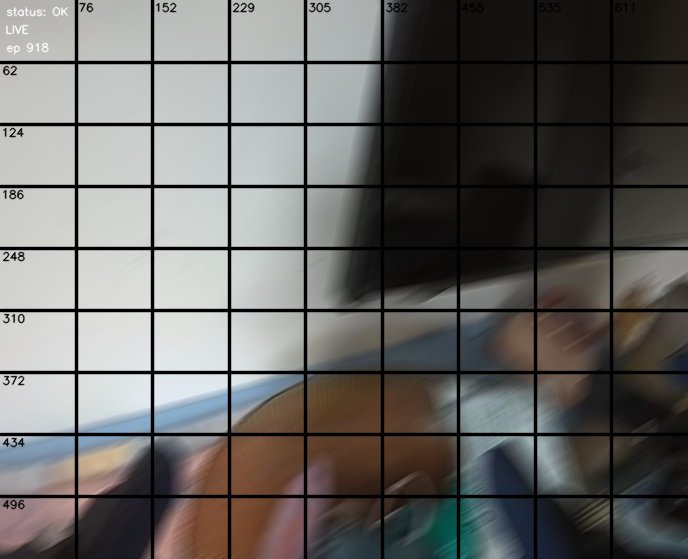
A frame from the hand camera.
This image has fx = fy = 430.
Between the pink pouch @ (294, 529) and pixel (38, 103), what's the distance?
roughly 0.279 m
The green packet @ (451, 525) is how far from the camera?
roughly 0.231 m
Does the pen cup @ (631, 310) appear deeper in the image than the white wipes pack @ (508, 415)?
yep
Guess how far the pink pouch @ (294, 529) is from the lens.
roughly 0.220 m
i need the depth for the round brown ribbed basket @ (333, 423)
roughly 0.288 m
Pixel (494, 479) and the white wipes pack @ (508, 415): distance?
roughly 0.171 m
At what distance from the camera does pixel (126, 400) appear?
roughly 0.304 m
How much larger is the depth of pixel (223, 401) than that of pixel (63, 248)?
roughly 0.126 m
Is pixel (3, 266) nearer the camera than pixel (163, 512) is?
nope
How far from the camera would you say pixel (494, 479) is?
roughly 0.102 m
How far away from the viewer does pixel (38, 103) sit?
roughly 0.173 m
